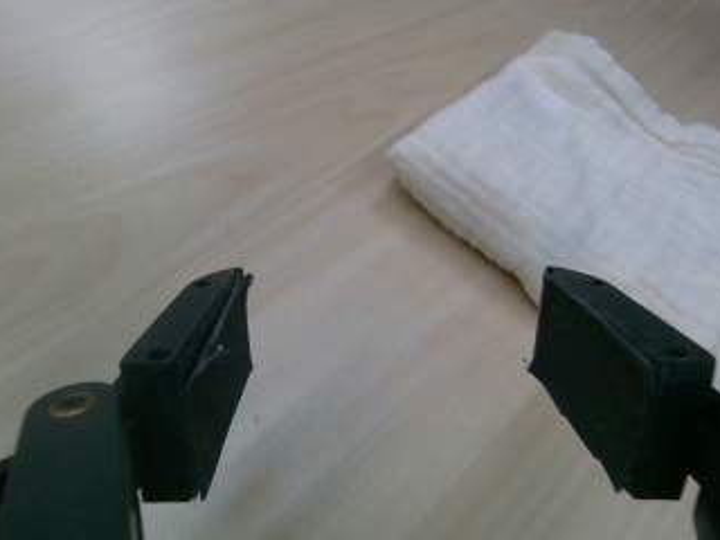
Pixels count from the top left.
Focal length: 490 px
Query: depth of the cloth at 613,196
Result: About 201 mm from the camera.
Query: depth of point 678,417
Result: About 69 mm from the camera.
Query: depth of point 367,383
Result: About 163 mm from the camera.
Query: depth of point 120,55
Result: About 230 mm from the camera.
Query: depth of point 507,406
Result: About 167 mm from the camera.
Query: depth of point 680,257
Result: About 188 mm from the camera.
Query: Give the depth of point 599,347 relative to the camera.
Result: Its depth is about 79 mm.
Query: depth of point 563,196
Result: Close to 184 mm.
